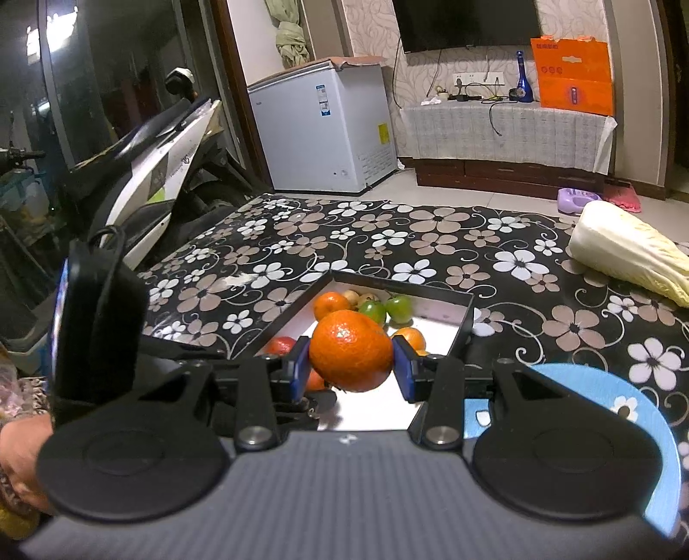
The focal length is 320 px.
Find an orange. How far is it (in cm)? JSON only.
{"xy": [350, 351], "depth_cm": 12.0}
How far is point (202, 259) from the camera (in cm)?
58.1
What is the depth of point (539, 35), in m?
1.24
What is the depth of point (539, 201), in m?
1.47
